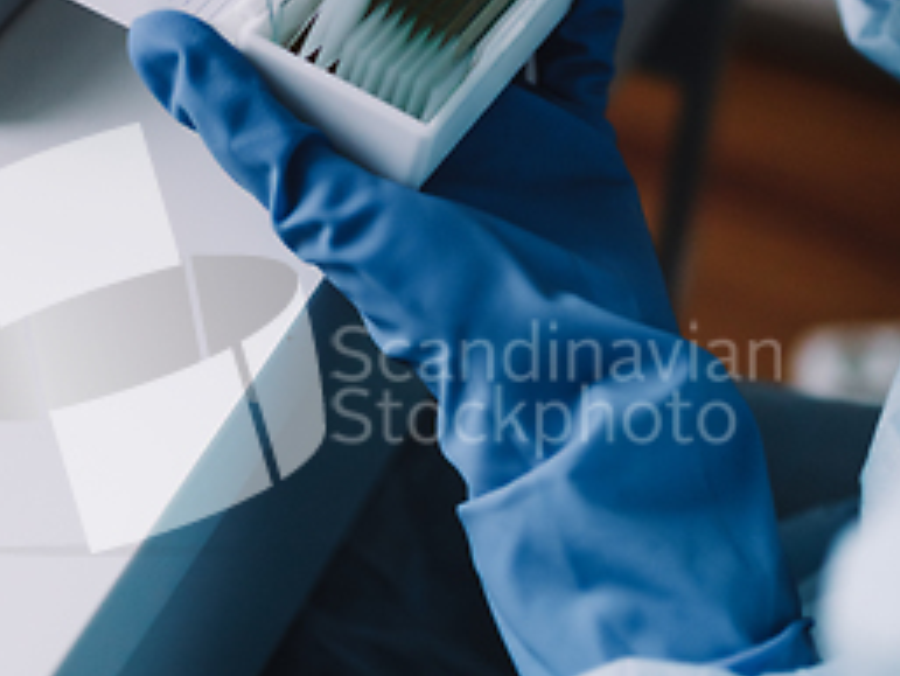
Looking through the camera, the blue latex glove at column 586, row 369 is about 597 mm away.
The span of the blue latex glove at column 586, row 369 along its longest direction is 234 mm.
